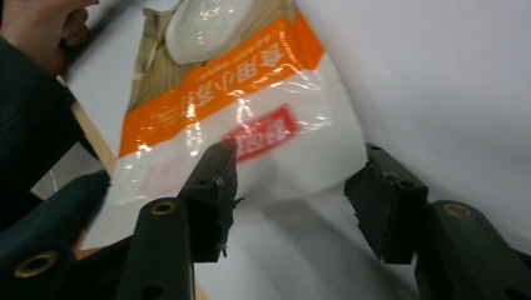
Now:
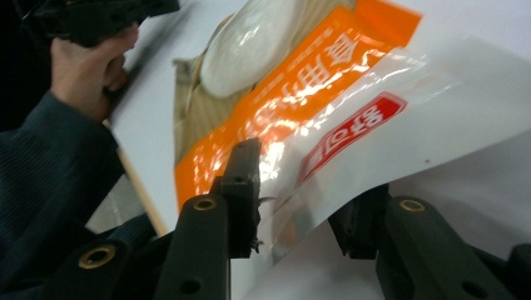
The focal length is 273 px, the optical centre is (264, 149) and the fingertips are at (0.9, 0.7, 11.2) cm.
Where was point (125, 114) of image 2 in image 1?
[83, 70]
